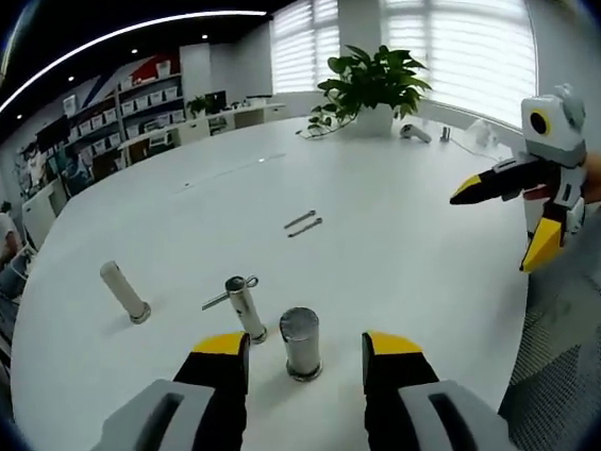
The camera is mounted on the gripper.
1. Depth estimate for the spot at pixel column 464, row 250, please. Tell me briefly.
Looks like 22.9cm.
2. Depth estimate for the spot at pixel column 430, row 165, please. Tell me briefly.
Looks like 49.5cm.
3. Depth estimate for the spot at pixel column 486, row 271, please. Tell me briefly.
Looks like 19.5cm.
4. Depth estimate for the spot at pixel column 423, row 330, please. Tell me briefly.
Looks like 15.3cm.
